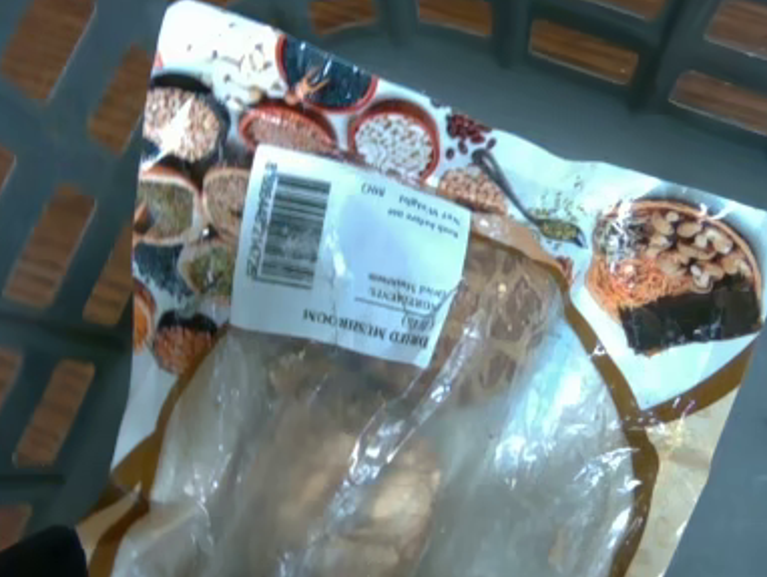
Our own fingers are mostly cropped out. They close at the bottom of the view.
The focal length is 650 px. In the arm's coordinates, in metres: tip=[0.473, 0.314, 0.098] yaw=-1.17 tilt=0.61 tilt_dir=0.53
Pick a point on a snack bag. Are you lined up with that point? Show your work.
Snack bag: pixel (310, 531)
Where the gripper would land, going straight down: (438, 519)
Offset right in the picture ≈ -0.028 m
Offset up in the picture ≈ -0.002 m
Picture right, in the arm's axes = (cos(yaw), sin(yaw)) = (cos(-1.17), sin(-1.17)) = (0.390, -0.921)
Picture up, in the arm's axes = (-sin(yaw), cos(yaw)) = (0.921, 0.390)
Move = offset right × picture right + offset up × picture up = -0.028 × (0.390, -0.921) + (-0.002) × (0.921, 0.390) = (-0.013, 0.025) m
Target = tip + move = (0.473, 0.314) + (-0.013, 0.025) = (0.460, 0.339) m
Length of the move = √((-0.013)² + 0.025²) = 0.028 m
Lined up (within 0.02 m)? 0.028 ≥ 0.02, so no
